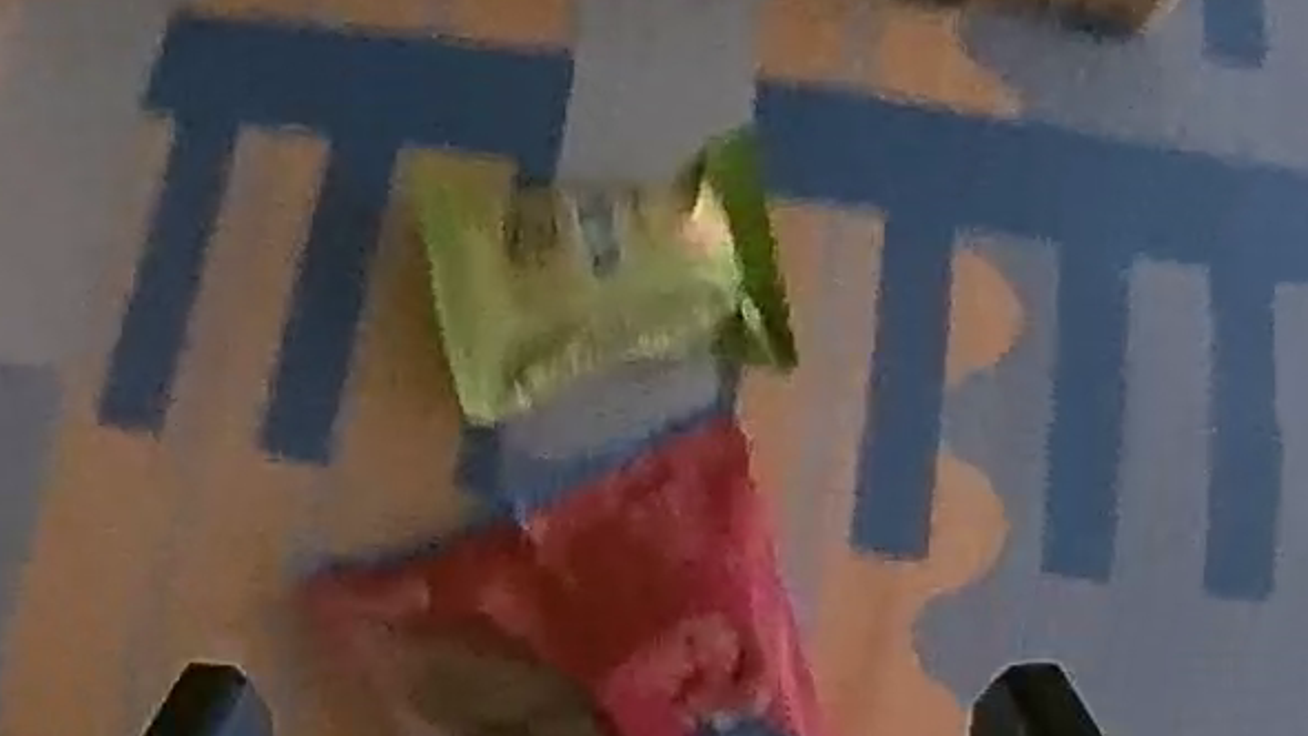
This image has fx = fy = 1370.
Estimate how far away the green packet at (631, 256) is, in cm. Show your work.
Real span ≈ 4.2 cm
Edge pixels: (432, 296), (772, 229)
Span in pixels = √((772 - 432)² + (296 - 229)²) = 347 px
Depth = focal length · real span / span in pixels = 1370 · 4.2 / 347 = 16.6 cm
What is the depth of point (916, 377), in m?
0.171
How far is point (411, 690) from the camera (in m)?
0.145
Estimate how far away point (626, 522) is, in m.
0.156
